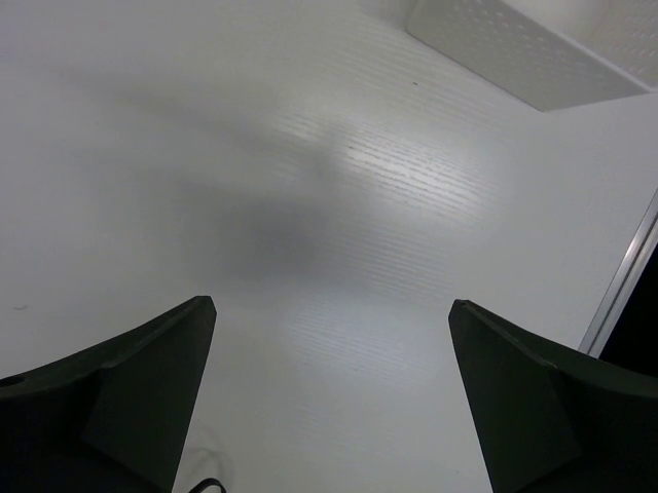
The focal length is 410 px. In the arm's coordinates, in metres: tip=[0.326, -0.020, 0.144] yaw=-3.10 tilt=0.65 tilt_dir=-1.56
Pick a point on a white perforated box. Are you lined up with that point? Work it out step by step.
White perforated box: at (558, 53)
Spot straight below the gripper: (326, 236)
Gap right in the picture: about 0.119 m
Gap up in the picture: about 0.107 m
Picture right, in the arm's axes = (cos(yaw), sin(yaw)) = (cos(-3.10), sin(-3.10)) = (-0.999, -0.042)
Picture up, in the arm's axes = (-sin(yaw), cos(yaw)) = (0.042, -0.999)
Move = gap right * picture right + gap up * picture up = 0.119 * (-0.999, -0.042) + 0.107 * (0.042, -0.999) = (-0.114, -0.112) m
Target = tip + move = (0.326, -0.020) + (-0.114, -0.112) = (0.212, -0.132) m
Distance to move = sqrt((-0.114)^2 + (-0.112)^2) = 0.160 m
Lined up (within 0.02 m)? 0.160 >= 0.02, so no
